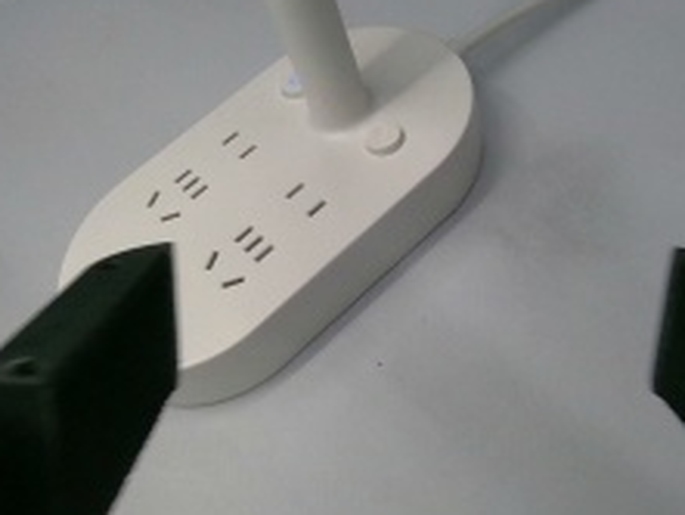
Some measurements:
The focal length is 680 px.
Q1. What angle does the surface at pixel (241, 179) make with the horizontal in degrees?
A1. 1

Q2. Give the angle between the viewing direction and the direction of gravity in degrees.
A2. 37

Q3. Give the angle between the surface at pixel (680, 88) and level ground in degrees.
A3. 0

